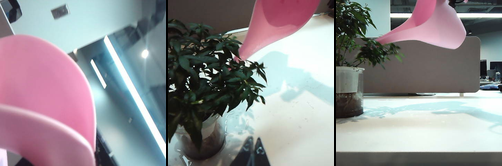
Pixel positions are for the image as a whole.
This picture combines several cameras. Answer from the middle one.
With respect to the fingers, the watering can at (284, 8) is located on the right.
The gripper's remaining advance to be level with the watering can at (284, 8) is 32.6 cm.
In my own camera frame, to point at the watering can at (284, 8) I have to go up.
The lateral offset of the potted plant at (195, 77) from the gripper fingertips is 8.1 cm to the left.
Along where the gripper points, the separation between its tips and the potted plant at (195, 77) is 11.2 cm.
